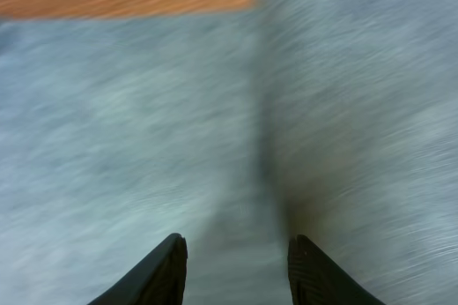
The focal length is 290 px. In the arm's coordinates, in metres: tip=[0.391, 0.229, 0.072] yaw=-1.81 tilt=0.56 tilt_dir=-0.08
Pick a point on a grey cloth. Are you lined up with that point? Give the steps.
Grey cloth: pixel (318, 107)
Spot straight below the gripper: (249, 218)
Error right in the image ≈ 0.043 m
Error up in the image ≈ 0.069 m
Image right, in the arm's axes = (cos(yaw), sin(yaw)) = (cos(-1.81), sin(-1.81)) = (-0.237, -0.972)
Image up, in the arm's axes = (-sin(yaw), cos(yaw)) = (0.972, -0.237)
Move = error right · image right + error up · image up = 0.043 · (-0.237, -0.972) + 0.069 · (0.972, -0.237) = (0.057, -0.058) m
Goal = tip + move = (0.391, 0.229) + (0.057, -0.058) = (0.448, 0.171) m
Length of the move = √(0.057² + (-0.058)²) = 0.081 m
Lined up (within 0.02 m)? 0.081 ≥ 0.02, so no
